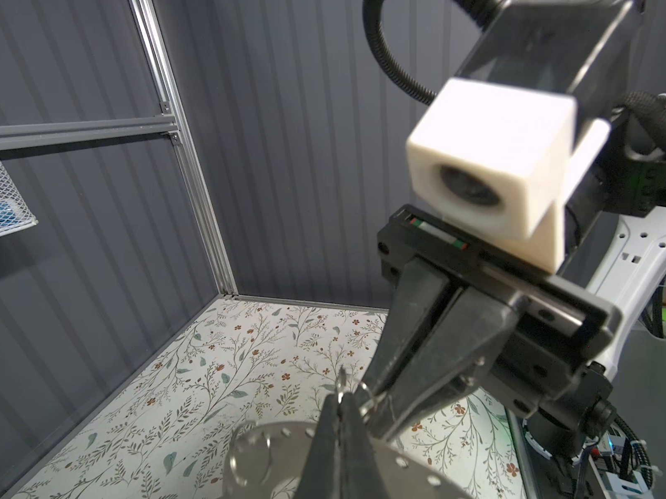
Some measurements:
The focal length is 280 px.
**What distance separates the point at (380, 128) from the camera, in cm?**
57.5

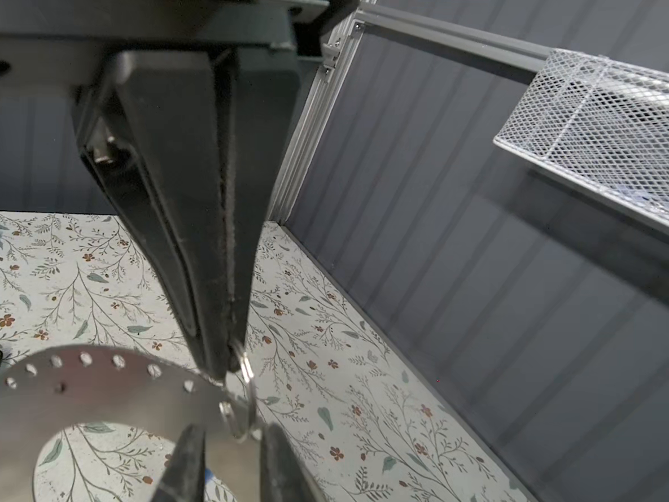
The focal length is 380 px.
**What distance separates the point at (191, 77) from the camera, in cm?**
7.3

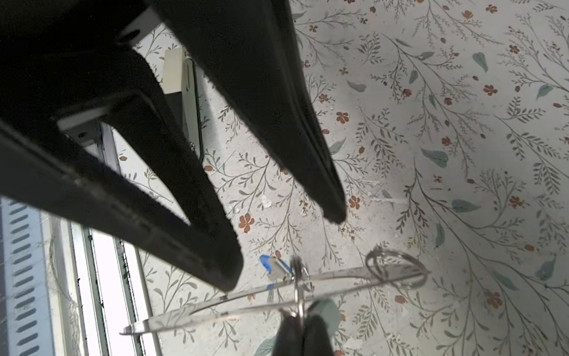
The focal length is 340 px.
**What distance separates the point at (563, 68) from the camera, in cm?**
43.4

